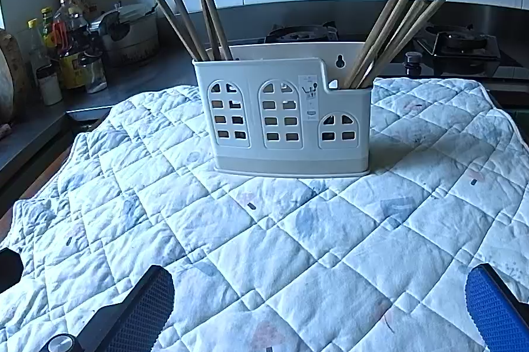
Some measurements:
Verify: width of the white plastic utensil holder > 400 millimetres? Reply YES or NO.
NO
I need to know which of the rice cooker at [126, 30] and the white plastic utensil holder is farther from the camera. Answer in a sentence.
I think the rice cooker.
